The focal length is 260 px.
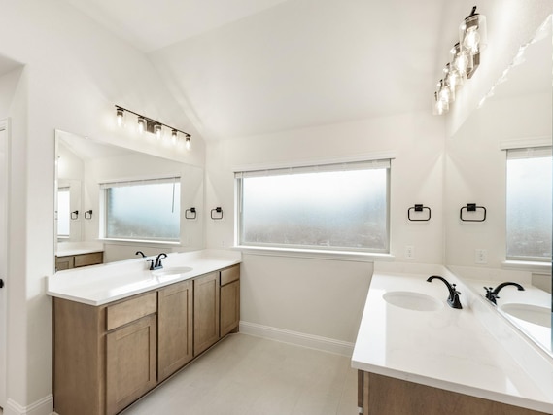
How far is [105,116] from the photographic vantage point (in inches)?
89.3

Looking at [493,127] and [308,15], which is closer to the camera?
[493,127]

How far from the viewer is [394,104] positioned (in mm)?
2564

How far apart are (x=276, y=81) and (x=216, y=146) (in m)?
1.25

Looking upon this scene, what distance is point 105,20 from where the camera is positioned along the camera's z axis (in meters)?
2.12

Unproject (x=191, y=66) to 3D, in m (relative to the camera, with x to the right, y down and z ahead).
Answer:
(-0.85, -1.41, 2.58)

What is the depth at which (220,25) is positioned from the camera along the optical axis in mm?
2206

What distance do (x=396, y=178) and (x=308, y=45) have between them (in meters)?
1.48

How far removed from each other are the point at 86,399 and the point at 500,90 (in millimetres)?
3028

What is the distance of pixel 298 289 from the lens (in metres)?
2.98

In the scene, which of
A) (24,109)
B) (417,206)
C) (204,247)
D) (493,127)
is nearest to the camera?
(493,127)

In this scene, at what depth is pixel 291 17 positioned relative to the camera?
2058 millimetres

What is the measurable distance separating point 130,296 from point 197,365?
1132 mm

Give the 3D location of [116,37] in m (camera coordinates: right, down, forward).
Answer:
(-1.45, -1.53, 2.28)

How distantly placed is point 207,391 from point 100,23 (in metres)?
3.22

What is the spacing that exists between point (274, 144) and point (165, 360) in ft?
8.01

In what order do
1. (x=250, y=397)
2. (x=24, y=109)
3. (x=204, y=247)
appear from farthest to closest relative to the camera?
1. (x=204, y=247)
2. (x=250, y=397)
3. (x=24, y=109)

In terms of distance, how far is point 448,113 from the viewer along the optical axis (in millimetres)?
2397

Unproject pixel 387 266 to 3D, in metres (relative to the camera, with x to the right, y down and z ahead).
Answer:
(1.09, 0.59, 2.65)

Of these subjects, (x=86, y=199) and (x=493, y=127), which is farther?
(x=86, y=199)

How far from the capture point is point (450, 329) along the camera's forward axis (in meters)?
1.42

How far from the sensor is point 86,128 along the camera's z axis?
2117 millimetres

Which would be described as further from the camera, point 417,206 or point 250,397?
point 417,206
